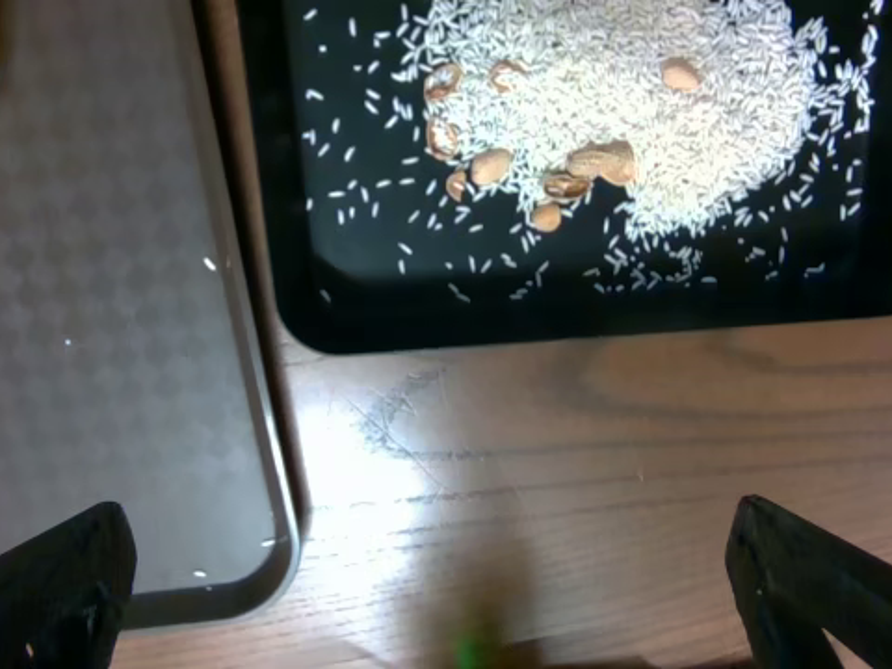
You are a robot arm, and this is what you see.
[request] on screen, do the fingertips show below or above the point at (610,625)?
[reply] above
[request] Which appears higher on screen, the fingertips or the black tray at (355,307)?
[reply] the black tray at (355,307)
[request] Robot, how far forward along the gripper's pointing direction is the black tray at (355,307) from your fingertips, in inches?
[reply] 7.4 inches
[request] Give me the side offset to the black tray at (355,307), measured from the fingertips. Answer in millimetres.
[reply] left by 30 millimetres
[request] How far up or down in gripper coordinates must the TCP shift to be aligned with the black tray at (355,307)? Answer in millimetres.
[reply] down by 36 millimetres
